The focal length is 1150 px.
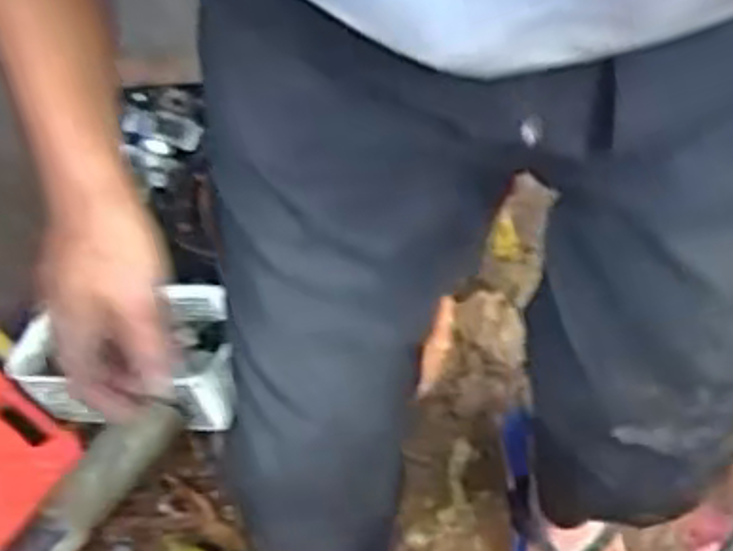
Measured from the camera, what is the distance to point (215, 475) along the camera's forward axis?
49.53 inches

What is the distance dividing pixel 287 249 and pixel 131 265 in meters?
0.108

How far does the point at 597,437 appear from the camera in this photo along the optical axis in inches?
28.12

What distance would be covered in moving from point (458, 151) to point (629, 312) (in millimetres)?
159

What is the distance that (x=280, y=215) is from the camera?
652 millimetres

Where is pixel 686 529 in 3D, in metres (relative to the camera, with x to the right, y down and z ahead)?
(0.332, 0.265, 1.213)

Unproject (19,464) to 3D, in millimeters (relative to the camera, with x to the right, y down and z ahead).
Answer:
(-378, 205, 1218)

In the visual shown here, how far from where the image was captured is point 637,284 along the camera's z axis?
675mm

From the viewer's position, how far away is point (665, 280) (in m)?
0.662

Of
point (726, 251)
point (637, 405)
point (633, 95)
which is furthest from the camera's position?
point (637, 405)

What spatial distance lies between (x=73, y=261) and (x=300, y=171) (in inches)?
5.08

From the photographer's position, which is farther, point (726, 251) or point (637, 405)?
point (637, 405)

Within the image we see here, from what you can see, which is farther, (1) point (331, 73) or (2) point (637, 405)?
(2) point (637, 405)

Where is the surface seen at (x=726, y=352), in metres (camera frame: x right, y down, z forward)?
(0.198, 0.043, 0.653)

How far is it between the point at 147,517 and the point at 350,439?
58.9 cm

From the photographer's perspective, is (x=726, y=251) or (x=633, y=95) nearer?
(x=633, y=95)

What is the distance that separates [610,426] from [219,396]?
594mm

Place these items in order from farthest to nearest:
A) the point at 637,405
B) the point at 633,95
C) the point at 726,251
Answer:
1. the point at 637,405
2. the point at 726,251
3. the point at 633,95

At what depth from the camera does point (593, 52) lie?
474 millimetres

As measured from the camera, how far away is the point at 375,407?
70.6 cm

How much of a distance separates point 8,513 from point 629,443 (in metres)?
0.728

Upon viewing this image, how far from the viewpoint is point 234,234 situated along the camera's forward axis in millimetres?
668

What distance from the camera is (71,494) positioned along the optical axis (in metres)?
1.118
